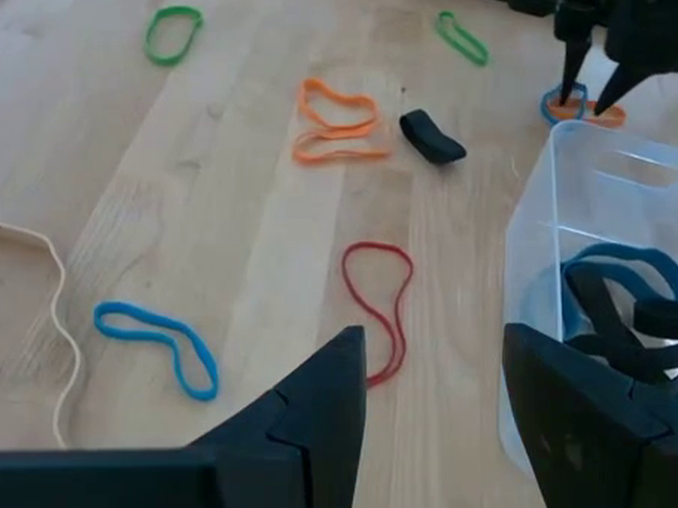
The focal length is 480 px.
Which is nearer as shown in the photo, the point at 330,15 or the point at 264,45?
the point at 264,45

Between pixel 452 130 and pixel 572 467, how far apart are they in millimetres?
340

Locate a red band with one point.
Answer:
(380, 301)

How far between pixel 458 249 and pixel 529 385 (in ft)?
0.767

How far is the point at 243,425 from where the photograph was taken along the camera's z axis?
0.212 feet

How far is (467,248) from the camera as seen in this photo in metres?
0.316

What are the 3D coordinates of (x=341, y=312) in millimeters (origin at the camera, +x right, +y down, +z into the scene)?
(2, 34, 280)

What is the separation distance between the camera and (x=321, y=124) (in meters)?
0.362

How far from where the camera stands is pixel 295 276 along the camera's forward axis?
11.39 inches

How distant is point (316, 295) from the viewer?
284 millimetres

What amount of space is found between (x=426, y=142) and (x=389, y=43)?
0.138 metres

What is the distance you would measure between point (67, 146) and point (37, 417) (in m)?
0.172

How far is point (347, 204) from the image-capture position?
324mm

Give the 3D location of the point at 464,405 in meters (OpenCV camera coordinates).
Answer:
(0.068, 0.083, 0.256)

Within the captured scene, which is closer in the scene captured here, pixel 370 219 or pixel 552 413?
pixel 552 413

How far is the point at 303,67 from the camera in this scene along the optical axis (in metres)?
0.397

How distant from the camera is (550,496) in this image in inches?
3.13
